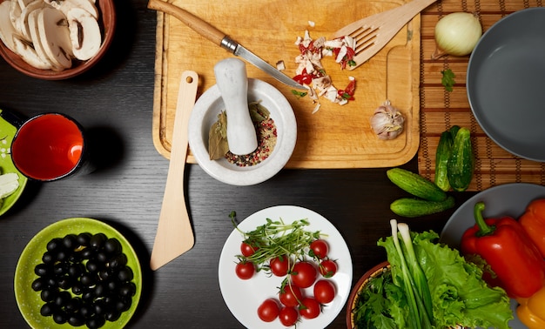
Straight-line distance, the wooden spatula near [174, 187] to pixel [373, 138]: 31.1 cm.
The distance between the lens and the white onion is 84.3 cm.
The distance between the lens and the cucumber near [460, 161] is 84.0 cm.
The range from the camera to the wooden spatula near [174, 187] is 85.9 cm.
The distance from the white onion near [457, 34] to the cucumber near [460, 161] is 18.7 cm.
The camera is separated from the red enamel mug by 83.3 cm.
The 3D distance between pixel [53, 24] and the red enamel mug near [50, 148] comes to 17.6 cm.
